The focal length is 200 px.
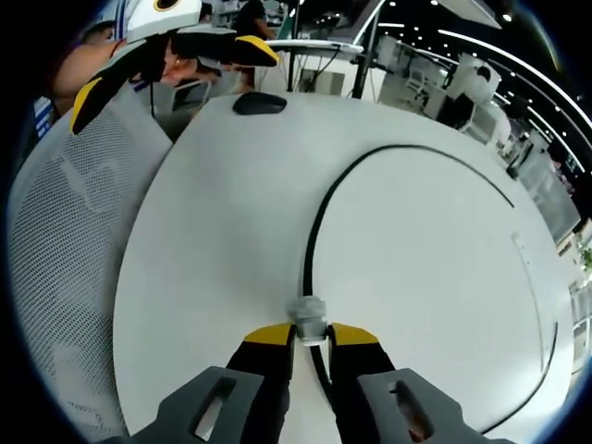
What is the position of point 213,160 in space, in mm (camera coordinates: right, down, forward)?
(-113, -86, 212)

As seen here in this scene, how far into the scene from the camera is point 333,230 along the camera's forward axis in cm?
17.0

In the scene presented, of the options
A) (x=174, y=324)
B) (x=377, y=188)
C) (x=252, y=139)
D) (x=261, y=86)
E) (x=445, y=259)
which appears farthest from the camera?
(x=261, y=86)

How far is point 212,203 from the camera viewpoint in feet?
0.573

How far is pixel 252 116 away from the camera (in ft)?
0.955

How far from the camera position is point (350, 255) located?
15.8 centimetres

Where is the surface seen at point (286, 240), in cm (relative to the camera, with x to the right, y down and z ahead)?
(-1.6, 0.8, 16.0)

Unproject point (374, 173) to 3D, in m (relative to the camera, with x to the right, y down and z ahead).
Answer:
(0.086, -0.071, 0.227)

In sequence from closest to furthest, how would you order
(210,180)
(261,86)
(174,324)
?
(174,324) < (210,180) < (261,86)

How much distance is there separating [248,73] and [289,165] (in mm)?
1574

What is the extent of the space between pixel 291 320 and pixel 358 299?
52 millimetres

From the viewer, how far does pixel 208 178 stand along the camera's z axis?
0.635 feet

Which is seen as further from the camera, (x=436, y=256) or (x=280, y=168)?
(x=280, y=168)

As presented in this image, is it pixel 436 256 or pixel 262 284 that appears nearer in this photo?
pixel 262 284

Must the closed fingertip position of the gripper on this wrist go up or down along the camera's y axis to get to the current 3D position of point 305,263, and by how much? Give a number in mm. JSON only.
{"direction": "up", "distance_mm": 37}

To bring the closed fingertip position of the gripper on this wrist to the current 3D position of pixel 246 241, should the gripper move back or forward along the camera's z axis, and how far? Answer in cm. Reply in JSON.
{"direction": "forward", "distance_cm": 2.9}

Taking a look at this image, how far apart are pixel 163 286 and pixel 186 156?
6.97 inches

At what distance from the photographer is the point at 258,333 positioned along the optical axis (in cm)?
8.9

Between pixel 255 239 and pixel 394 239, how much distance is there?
126mm

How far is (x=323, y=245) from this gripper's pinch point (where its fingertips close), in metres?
0.062

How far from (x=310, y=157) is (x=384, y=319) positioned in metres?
0.194

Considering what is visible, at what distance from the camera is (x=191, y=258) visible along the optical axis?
0.459 ft

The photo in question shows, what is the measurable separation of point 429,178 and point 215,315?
313 millimetres

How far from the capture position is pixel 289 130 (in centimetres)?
26.6

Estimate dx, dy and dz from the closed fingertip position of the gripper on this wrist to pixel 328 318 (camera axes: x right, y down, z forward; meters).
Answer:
(0.012, 0.000, 0.002)

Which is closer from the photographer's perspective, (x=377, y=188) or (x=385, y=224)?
(x=385, y=224)

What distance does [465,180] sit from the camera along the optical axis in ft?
0.889
